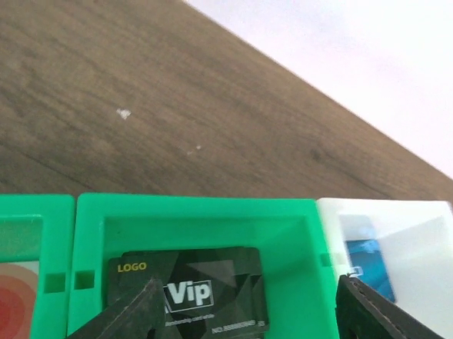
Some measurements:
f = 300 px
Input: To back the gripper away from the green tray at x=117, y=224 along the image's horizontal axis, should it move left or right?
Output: Right
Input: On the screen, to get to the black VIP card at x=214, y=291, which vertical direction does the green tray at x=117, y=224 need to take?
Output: Down
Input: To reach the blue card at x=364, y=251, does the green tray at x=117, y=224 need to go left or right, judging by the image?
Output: Right
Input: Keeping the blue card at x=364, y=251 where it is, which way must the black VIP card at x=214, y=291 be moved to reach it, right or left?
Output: Right
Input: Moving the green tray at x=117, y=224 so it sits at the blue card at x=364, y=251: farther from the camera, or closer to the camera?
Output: Farther
